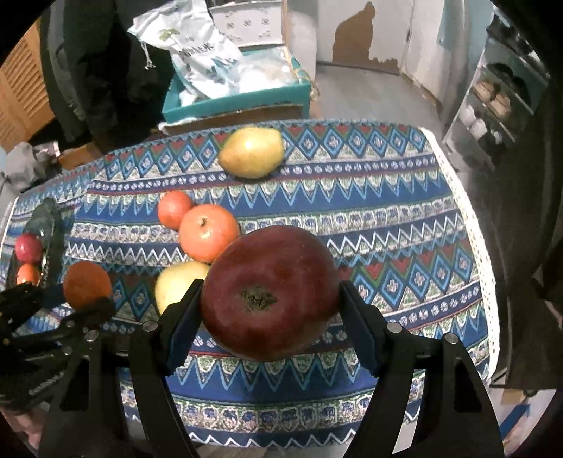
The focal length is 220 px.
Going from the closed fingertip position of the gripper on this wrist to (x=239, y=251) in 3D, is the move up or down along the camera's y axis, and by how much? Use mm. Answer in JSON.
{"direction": "up", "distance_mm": 26}

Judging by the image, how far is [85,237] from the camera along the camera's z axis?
0.23 m

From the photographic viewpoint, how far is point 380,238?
23.0 cm

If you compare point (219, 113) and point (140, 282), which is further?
point (219, 113)

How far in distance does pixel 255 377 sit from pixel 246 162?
22.5 centimetres

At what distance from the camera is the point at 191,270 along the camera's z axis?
6.95 inches

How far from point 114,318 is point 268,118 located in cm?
49.5

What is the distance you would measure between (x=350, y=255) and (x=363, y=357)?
167 mm

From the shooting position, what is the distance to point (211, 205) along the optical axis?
215mm

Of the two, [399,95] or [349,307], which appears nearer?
[349,307]

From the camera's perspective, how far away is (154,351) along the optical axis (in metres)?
0.06

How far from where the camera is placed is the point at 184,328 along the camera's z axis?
0.260ft

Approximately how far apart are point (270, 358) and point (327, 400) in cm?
12.7

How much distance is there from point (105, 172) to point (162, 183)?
0.413ft

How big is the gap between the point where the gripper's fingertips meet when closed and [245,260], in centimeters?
4.7

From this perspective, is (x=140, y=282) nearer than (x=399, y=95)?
Yes

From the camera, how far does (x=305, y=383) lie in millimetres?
161

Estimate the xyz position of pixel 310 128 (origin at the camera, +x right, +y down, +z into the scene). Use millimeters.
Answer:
(56, -144, 289)

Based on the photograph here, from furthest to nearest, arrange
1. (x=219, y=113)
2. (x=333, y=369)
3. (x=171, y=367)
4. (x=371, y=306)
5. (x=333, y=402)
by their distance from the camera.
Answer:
(x=219, y=113) > (x=333, y=369) > (x=333, y=402) > (x=371, y=306) > (x=171, y=367)

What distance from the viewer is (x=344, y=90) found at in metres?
1.03

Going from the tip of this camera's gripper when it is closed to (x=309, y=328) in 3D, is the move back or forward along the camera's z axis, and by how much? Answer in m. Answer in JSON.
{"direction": "back", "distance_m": 0.044}

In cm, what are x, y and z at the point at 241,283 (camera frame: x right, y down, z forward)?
(-1.3, 2.3, 8.6)

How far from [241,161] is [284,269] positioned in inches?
7.11

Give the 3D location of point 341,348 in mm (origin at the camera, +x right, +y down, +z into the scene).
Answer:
(67, 118, 180)

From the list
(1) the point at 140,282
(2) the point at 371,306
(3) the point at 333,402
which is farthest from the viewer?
(1) the point at 140,282

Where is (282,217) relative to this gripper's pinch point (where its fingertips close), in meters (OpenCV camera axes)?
(0.010, -0.049, 0.128)

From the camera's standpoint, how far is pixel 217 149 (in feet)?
0.95
